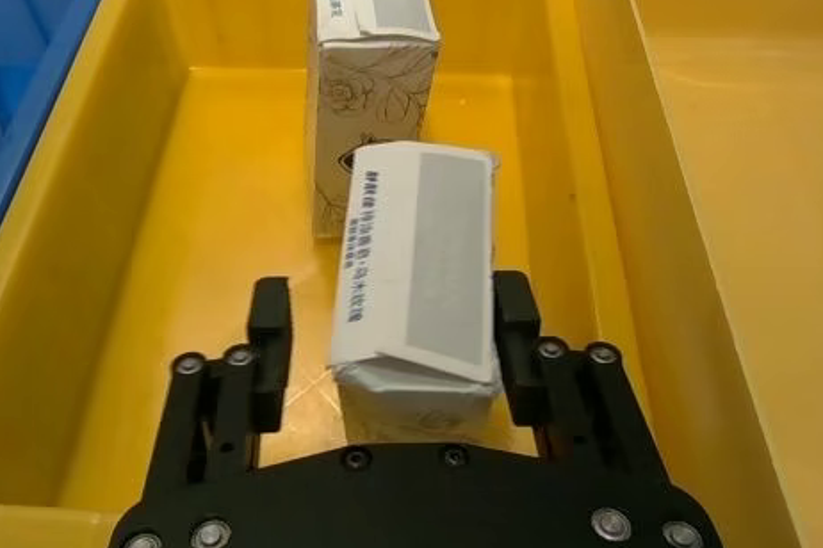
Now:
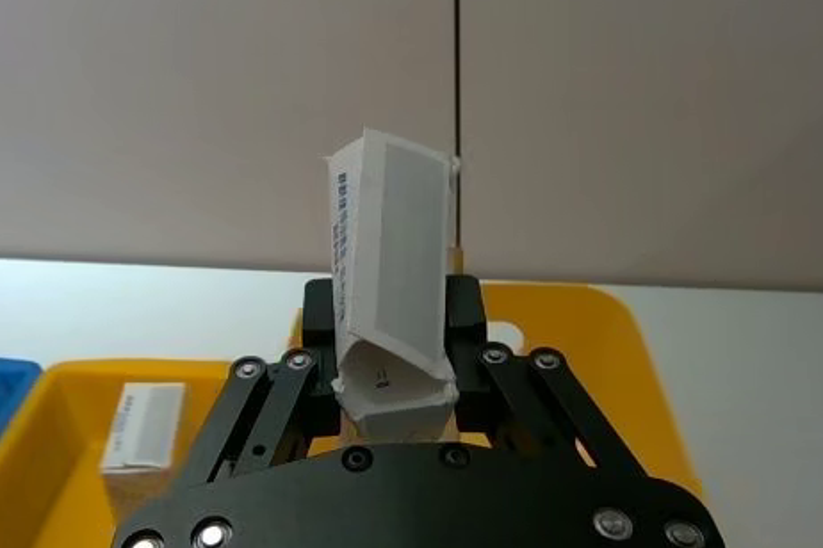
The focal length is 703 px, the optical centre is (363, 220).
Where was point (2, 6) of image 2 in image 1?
out of view
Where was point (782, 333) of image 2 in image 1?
out of view
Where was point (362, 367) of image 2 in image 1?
moved
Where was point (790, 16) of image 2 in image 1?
out of view
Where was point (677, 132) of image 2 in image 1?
out of view
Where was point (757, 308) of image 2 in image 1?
out of view
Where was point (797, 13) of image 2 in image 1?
out of view
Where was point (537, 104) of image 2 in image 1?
out of view
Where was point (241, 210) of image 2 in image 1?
out of view
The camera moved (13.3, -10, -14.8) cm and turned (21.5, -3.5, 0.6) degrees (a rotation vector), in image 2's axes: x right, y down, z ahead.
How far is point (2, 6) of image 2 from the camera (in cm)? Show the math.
In image 1: out of view, so can't triangulate
Depth by eye: about 55.5 cm
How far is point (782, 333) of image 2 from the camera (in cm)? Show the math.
In image 1: out of view, so can't triangulate
Depth by eye: about 56.7 cm
